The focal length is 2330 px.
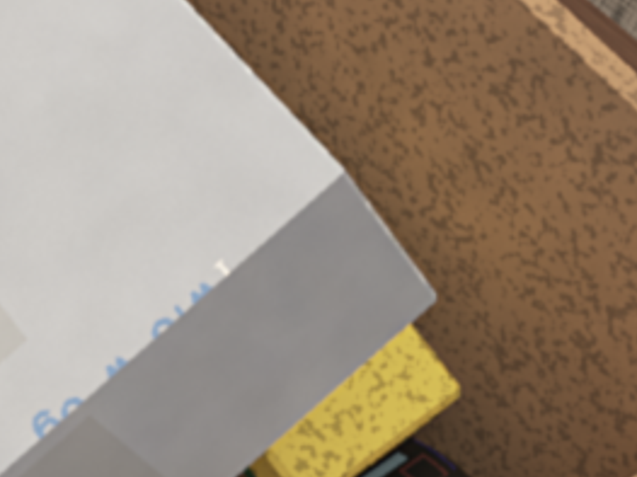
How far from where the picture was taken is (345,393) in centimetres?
69.5

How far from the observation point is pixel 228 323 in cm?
48.3

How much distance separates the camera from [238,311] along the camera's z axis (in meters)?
0.482

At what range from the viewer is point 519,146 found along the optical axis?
2.222 ft

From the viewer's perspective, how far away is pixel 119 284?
0.478 metres

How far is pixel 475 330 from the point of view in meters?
0.729

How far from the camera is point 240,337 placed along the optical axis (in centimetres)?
49.0
